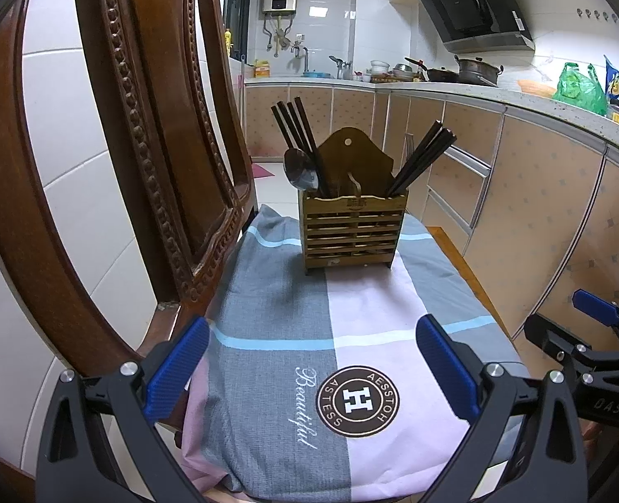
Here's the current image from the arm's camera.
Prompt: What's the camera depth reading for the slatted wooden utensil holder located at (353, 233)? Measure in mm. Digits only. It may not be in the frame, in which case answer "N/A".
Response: 347

